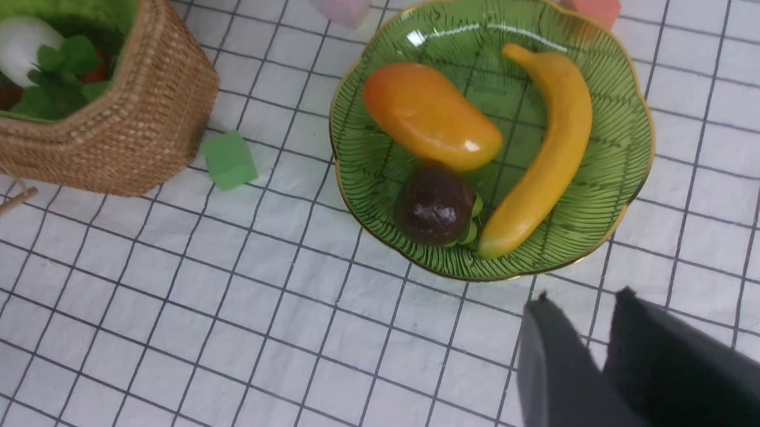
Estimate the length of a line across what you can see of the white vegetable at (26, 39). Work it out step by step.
Actual size ≈ 5.8 cm
Endpoints: (4, 73), (40, 19)
Size in pixels = √((40 - 4)² + (73 - 19)²) = 65 px
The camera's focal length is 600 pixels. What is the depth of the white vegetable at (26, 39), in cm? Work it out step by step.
Distance = focal length · actual size / size in pixels = 600 · 5.8 / 65 = 53.5 cm
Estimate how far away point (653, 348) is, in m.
0.10
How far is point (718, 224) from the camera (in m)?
0.46
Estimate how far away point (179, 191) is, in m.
0.56
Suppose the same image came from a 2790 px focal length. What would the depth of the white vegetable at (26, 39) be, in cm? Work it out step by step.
Distance = focal length · actual size / size in pixels = 2790 · 5.8 / 65 = 249.0 cm
